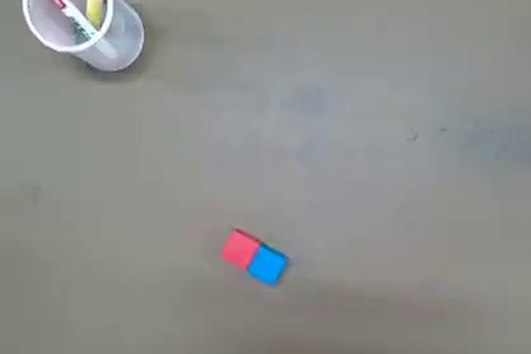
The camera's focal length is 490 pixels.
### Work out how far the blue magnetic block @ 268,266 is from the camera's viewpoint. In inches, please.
22.2 in

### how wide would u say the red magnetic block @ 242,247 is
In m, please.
0.035 m

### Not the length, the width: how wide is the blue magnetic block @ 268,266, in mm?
38 mm

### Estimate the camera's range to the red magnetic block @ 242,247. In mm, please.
566 mm

